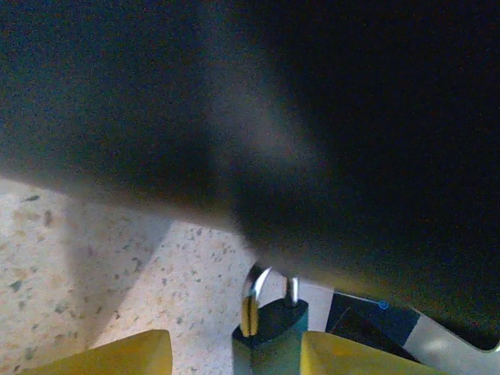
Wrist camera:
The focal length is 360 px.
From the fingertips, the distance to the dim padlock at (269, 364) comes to 1.0 cm.
